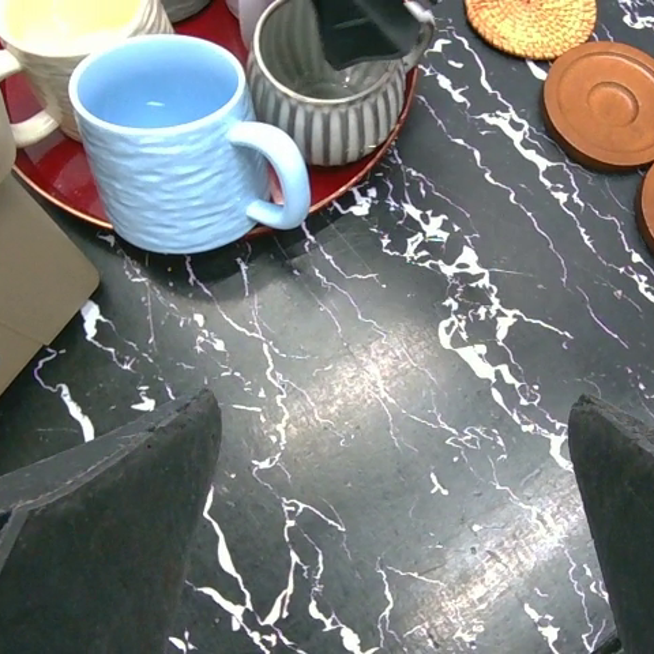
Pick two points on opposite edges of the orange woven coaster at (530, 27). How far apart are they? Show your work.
Physical size ≈ 9.5 cm
Edges: (474, 29), (592, 29)
Size in pixels = 592 − 474 = 118 px
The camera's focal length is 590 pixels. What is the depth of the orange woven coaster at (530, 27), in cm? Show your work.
Depth = focal length × physical size ÷ size in pixels = 590 × 9.5 ÷ 118 = 47.5 cm
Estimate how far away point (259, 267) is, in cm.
39.3
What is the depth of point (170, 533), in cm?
11.9
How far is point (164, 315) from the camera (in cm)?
37.9
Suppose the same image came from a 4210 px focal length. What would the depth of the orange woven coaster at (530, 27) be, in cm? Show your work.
Depth = focal length × physical size ÷ size in pixels = 4210 × 9.5 ÷ 118 = 338.9 cm
